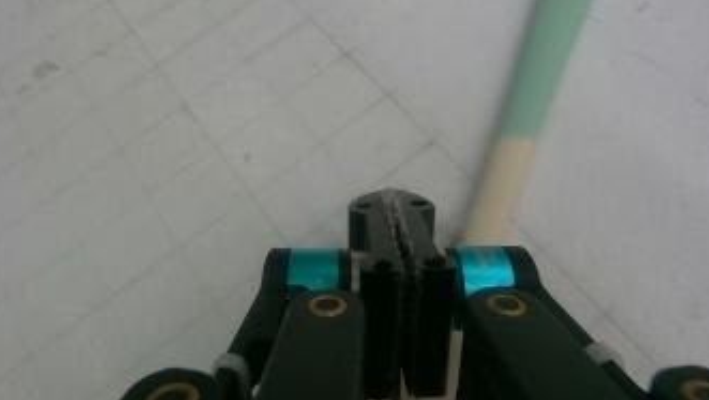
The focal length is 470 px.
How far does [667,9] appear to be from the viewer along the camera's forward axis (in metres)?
0.132

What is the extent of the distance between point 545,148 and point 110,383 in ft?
0.406

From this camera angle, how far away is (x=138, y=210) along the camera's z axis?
12.8 cm

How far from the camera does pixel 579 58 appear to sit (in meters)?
0.130

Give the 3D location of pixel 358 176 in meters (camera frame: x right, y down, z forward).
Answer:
(0.001, -0.006, 0.124)

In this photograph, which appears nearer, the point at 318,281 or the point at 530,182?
the point at 318,281

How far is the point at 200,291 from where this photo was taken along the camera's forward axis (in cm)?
11.7

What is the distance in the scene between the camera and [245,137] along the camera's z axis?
13.3 cm

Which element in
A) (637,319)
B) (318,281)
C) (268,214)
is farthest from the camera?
(268,214)

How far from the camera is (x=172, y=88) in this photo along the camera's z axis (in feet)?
0.471

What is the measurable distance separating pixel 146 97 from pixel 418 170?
3.45 inches

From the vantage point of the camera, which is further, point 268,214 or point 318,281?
point 268,214

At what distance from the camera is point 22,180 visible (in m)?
0.137

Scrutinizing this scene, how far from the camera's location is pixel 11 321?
12.0cm

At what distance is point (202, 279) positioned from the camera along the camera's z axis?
4.66 inches

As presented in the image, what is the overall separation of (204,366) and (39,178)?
80mm

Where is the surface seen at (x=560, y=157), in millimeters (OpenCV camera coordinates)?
(52, -11, 119)

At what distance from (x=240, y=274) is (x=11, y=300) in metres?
0.065

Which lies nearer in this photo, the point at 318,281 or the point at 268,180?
the point at 318,281

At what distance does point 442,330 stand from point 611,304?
5.2 cm

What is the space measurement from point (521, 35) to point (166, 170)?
10.9 centimetres

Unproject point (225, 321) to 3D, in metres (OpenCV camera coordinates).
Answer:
(-0.032, 0.030, 0.113)

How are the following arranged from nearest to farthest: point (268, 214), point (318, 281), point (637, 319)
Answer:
point (318, 281)
point (637, 319)
point (268, 214)
